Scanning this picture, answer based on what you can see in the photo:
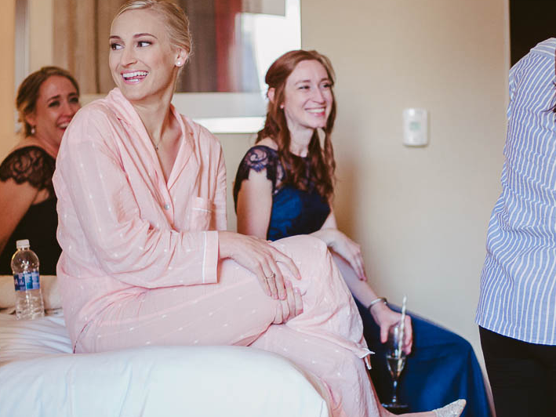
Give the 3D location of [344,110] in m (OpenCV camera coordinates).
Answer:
(0.26, -0.38, 3.57)

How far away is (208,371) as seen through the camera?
1709 millimetres

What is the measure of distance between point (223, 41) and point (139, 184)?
1.63 meters

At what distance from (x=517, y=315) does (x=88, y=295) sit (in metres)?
0.94

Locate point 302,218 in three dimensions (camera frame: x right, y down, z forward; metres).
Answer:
(0.07, 0.03, 2.73)

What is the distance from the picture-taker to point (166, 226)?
6.76 ft

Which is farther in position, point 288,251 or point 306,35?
point 306,35

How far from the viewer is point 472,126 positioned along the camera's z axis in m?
3.58

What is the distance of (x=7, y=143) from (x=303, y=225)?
4.88ft

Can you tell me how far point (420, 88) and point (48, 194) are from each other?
4.81 feet

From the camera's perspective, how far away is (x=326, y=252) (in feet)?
6.61

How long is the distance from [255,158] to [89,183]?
810mm

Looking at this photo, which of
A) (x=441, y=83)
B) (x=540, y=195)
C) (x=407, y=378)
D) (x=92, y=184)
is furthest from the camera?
(x=441, y=83)

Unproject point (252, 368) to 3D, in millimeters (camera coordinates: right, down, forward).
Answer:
(-48, 304, 1719)

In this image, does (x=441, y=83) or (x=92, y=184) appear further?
(x=441, y=83)

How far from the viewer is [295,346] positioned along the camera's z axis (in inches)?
77.9

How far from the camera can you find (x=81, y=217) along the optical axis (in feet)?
6.53

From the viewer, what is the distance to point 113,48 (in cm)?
223

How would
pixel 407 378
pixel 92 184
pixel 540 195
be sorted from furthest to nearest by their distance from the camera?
pixel 407 378 > pixel 92 184 > pixel 540 195

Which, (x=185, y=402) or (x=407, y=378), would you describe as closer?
(x=185, y=402)

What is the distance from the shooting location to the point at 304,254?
2009mm

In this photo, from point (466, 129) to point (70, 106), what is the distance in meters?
1.51

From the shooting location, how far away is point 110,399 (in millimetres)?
1696
